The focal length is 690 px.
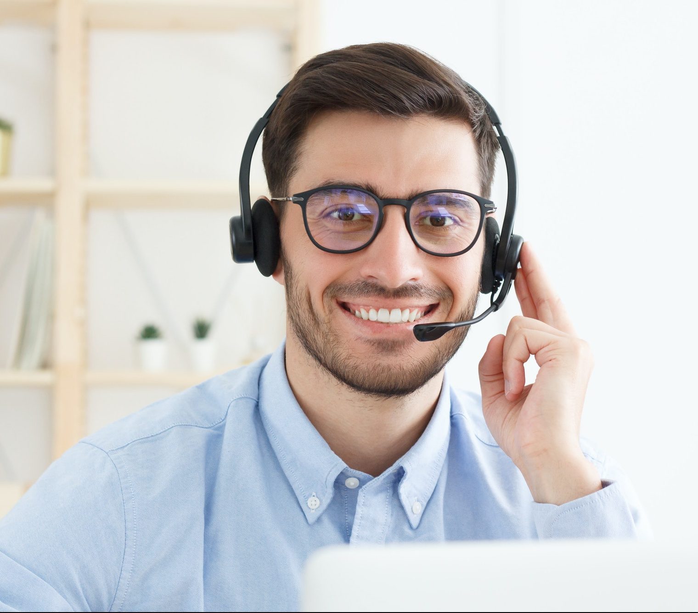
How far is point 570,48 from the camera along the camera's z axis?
258 cm

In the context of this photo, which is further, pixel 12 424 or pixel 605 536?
pixel 12 424

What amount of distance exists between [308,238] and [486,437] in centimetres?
52

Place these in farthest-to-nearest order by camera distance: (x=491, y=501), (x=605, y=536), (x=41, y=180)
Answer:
1. (x=41, y=180)
2. (x=491, y=501)
3. (x=605, y=536)

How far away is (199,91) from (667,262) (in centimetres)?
177

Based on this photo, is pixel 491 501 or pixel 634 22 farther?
pixel 634 22

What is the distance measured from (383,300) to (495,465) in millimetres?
379

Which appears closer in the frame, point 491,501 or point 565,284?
point 491,501

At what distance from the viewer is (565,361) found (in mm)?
1180

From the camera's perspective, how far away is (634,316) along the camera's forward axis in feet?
7.91

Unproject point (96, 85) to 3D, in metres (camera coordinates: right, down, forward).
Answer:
(-0.92, -0.81, 2.50)

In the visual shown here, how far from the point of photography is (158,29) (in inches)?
98.9

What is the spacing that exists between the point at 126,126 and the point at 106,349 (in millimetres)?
817

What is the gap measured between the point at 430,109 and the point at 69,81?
61.2 inches

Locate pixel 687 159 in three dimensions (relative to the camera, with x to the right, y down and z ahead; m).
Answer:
(1.14, -0.50, 2.31)

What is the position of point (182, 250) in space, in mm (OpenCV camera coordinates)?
(-614, -206, 2521)

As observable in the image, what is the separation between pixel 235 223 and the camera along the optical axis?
1.29m

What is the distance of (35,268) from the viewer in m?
2.28

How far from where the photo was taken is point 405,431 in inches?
51.3

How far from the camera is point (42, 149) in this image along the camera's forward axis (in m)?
2.48

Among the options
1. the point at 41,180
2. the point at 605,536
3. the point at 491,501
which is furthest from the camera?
the point at 41,180

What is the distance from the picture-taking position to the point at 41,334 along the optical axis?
2320 millimetres

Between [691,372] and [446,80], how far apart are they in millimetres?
1553
